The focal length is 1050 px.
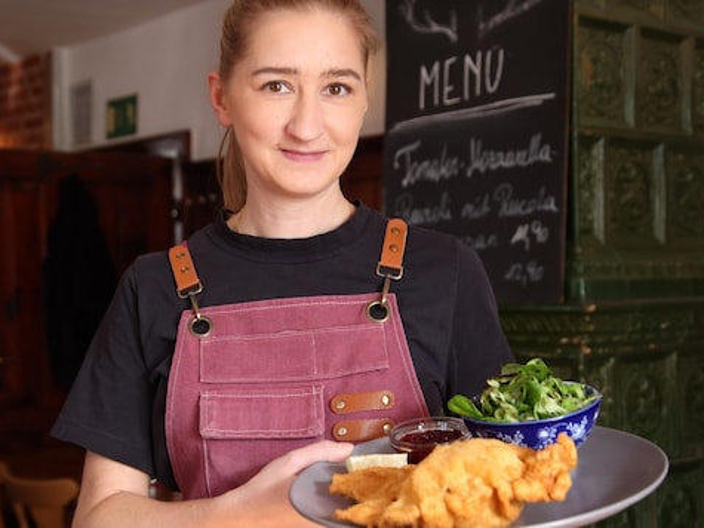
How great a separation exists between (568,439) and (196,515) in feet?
1.58

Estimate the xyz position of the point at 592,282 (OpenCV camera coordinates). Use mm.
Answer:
(662, 51, 2915)

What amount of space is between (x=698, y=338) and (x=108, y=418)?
219cm

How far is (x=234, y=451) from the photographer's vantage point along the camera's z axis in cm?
144

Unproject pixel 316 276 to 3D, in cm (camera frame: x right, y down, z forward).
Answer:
(-5, 2, 147)

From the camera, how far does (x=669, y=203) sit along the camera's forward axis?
319cm

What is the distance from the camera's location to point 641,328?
2.94m

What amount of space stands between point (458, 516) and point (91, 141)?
5.69 meters

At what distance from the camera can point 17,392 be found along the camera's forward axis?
18.2 ft

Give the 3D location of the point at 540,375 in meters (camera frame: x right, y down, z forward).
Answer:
(0.24, 0.14, 1.34)

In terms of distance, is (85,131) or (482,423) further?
(85,131)

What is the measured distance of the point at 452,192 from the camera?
337cm

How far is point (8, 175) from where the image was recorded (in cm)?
550

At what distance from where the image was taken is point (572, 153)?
2.97m

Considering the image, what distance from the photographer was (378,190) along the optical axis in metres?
4.53

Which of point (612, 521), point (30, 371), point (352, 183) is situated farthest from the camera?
point (30, 371)

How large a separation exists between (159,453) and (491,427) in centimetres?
48

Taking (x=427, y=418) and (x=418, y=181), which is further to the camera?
(x=418, y=181)

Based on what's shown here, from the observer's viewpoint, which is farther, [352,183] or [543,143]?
[352,183]

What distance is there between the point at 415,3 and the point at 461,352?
2298 millimetres

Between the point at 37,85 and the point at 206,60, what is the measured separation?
181cm

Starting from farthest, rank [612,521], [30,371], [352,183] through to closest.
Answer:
[30,371] → [352,183] → [612,521]

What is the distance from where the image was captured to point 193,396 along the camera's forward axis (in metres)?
1.45
